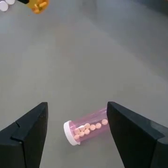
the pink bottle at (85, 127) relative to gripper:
Right: 0.9 cm, down: 4.9 cm, forward: 4.7 cm
